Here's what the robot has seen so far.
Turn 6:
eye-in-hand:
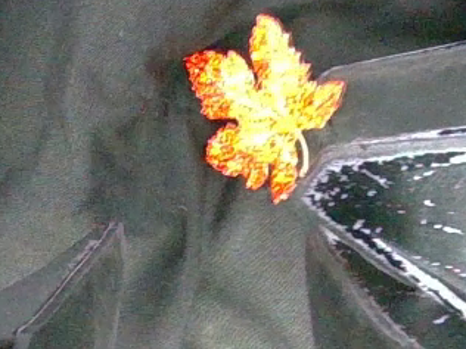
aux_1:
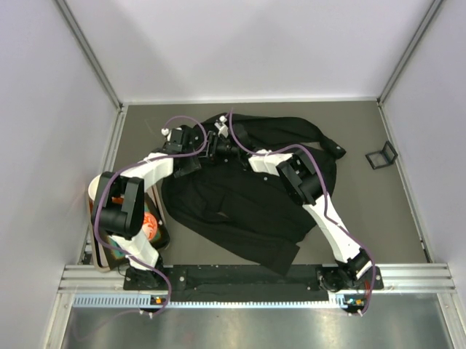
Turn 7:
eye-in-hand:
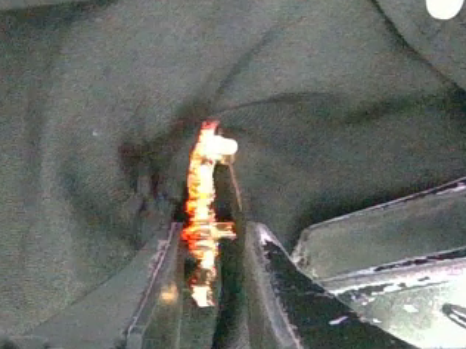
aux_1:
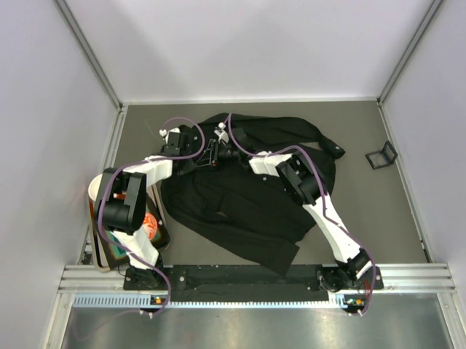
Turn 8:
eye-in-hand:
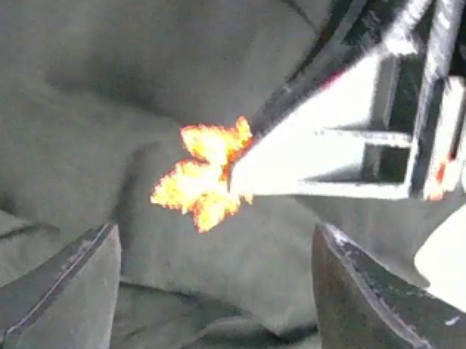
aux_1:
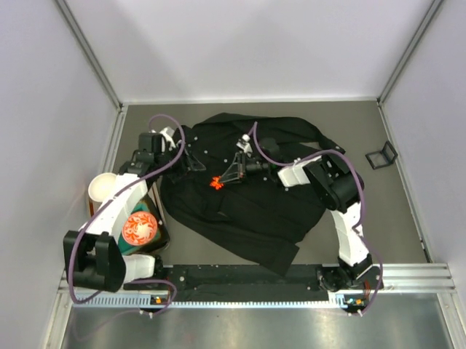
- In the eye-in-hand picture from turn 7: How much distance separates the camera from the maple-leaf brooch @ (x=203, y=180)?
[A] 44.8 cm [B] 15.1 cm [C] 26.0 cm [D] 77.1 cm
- [B] 15.1 cm
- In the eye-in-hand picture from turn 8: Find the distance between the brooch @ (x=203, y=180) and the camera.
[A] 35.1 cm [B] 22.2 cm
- [B] 22.2 cm
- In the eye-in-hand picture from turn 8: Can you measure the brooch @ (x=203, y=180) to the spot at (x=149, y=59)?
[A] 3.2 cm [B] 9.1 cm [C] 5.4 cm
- [B] 9.1 cm
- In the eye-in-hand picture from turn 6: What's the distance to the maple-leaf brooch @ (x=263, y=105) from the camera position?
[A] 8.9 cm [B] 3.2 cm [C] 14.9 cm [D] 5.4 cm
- [C] 14.9 cm
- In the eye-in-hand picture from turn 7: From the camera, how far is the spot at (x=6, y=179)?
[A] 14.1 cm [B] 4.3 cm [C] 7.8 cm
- [A] 14.1 cm
